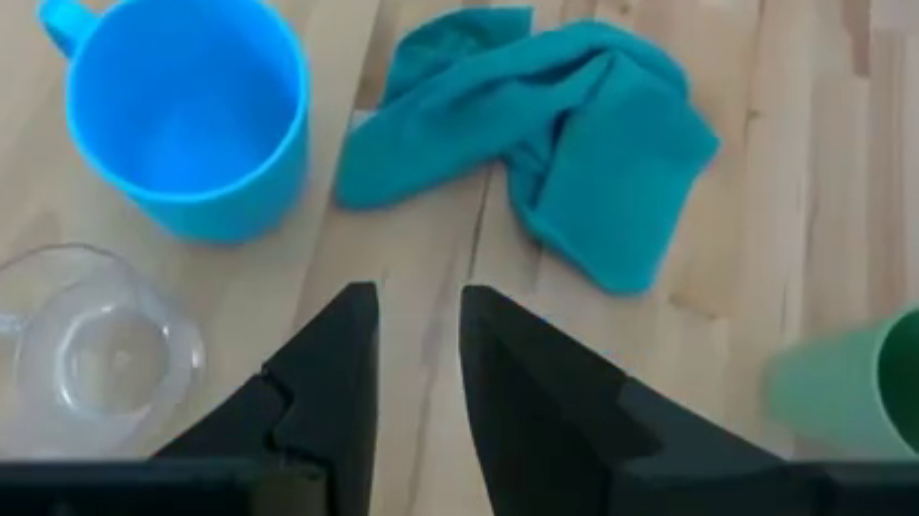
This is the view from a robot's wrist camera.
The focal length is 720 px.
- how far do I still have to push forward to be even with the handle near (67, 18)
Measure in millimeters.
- The handle near (67, 18) is 191 mm ahead.
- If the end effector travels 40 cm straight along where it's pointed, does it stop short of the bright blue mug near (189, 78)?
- no
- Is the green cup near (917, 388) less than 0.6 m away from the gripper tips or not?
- yes
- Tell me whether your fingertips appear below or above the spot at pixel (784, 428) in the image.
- The fingertips appear above the spot at pixel (784, 428) in the image.
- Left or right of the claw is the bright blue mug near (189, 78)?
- From what I can see, left.
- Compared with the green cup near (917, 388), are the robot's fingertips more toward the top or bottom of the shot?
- The robot's fingertips are closer to the top edge than the green cup near (917, 388).
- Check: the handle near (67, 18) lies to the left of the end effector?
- yes
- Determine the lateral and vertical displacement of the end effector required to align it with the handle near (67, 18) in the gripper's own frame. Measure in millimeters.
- Shift 125 mm to the left and 23 mm up.
